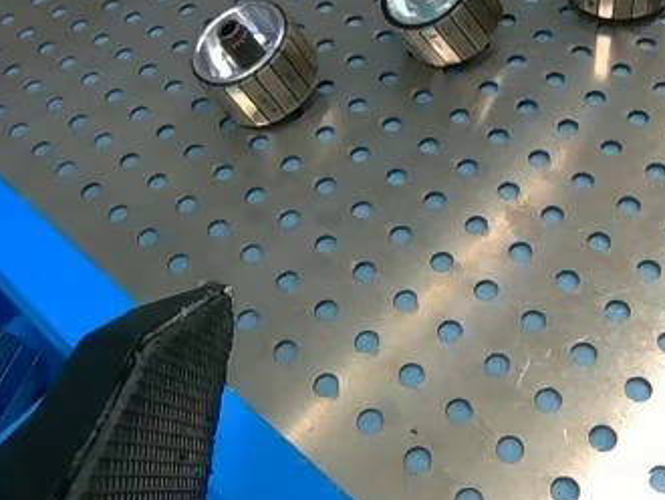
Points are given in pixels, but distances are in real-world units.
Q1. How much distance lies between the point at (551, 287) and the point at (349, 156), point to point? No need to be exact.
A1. 4 in

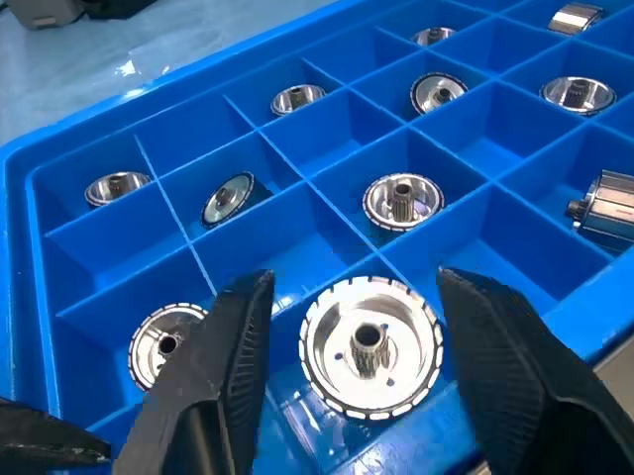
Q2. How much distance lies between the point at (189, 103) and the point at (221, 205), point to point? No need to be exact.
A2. 3 in

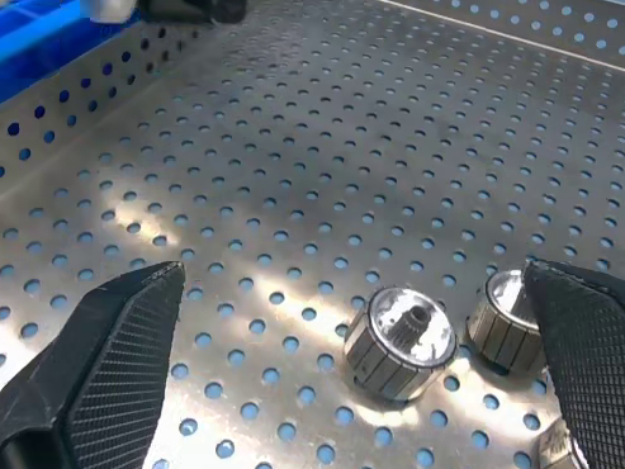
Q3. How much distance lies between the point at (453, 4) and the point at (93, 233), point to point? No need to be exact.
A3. 14 in

